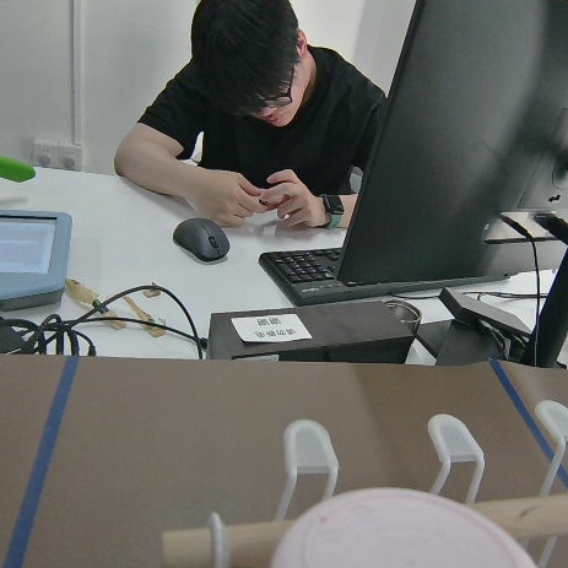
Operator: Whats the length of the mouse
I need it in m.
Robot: 0.093
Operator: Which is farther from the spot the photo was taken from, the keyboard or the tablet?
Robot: keyboard
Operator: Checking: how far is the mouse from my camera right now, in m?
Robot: 0.878
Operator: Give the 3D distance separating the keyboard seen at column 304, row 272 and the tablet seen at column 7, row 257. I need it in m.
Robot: 0.397
